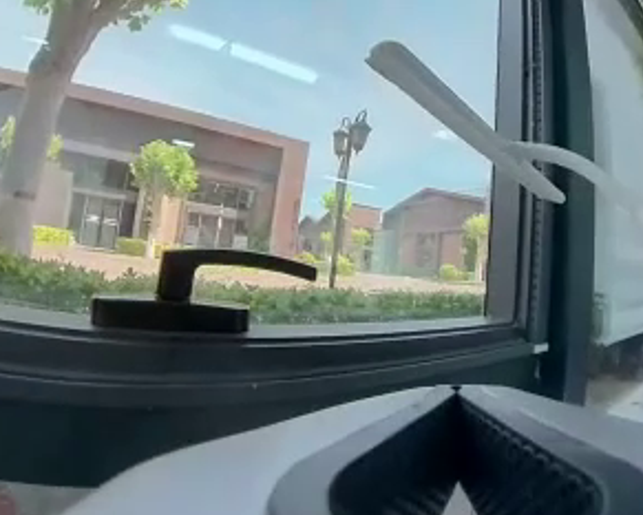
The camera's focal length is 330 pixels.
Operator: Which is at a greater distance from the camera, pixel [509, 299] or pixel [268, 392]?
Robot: Pixel [509, 299]
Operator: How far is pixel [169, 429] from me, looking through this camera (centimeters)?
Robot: 23.8 cm
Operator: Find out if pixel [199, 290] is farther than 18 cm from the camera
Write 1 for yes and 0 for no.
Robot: 1
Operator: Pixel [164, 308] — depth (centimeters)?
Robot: 26.8 cm
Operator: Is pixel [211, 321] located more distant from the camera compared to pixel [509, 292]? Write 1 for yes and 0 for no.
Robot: 0
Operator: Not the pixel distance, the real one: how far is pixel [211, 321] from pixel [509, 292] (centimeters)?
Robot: 36.2 cm
